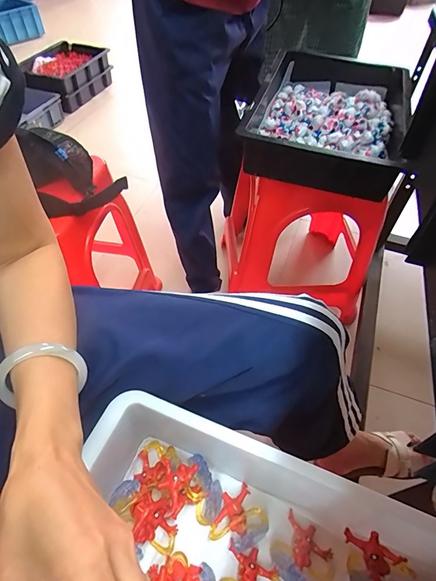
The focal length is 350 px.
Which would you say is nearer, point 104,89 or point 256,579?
point 256,579

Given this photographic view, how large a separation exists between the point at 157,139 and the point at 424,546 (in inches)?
32.42

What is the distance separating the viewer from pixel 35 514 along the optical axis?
200mm

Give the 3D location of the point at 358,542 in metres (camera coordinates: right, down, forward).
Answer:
(0.128, 0.230, 0.323)

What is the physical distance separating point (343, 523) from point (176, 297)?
268 millimetres

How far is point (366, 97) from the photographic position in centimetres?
87.4

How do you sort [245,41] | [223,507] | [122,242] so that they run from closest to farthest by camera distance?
[223,507] < [245,41] < [122,242]

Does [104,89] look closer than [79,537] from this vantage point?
No

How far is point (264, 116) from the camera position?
0.843 m

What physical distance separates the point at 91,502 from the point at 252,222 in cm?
80.2

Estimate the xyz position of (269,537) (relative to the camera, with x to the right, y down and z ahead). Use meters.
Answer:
(0.050, 0.243, 0.349)

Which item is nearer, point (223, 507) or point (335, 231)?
point (223, 507)

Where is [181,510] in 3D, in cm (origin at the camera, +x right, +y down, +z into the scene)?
(-3.6, 22.1, 35.6)

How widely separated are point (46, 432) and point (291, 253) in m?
1.408

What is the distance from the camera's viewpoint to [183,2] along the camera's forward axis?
0.623 metres

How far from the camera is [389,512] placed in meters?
0.282

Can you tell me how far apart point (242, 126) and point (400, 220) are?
732mm

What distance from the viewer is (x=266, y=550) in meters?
0.342

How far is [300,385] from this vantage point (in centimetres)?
38.5

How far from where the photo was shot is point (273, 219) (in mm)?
878

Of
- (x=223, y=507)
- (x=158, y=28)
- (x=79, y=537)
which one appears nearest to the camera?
(x=79, y=537)

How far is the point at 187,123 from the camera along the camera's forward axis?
2.478ft

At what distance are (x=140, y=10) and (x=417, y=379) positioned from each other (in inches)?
43.50
